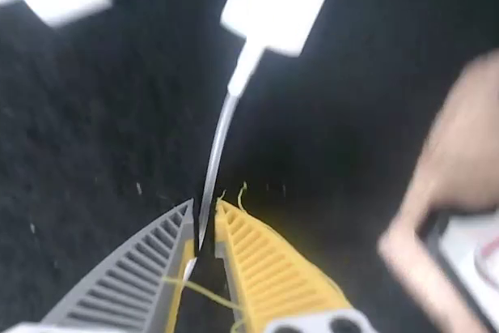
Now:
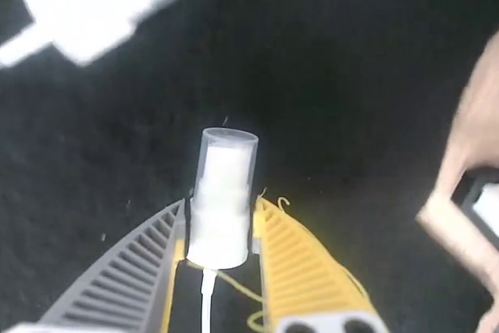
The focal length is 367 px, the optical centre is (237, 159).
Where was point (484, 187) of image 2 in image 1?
[450, 223]
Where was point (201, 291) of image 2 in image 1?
hidden
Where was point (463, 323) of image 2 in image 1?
out of view
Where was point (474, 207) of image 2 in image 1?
[439, 243]
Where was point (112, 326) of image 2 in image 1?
on the gripper
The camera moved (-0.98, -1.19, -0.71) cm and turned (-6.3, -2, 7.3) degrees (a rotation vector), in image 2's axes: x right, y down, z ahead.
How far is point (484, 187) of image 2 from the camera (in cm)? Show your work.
In image 1: (450, 223)
Lens distortion: small
Corrected for the turn = (450, 223) rotated by (6.3, 2, -7.3) degrees = (469, 154)
Shift in y = 154 - 187 = -33 px
Pixels from centre = 154 - 159 = -5 px
Depth = (focal length · move down - pixels from centre · move ahead) / shift = (367 · (-1.19) - (-5) · (-0.71)) / (-33) = (-436.73 - 3.55) / (-33) = -440.28 / (-33) = 13.3 cm
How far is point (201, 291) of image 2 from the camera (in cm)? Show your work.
In image 1: hidden, so can't triangulate
Depth ≈ 15.6 cm
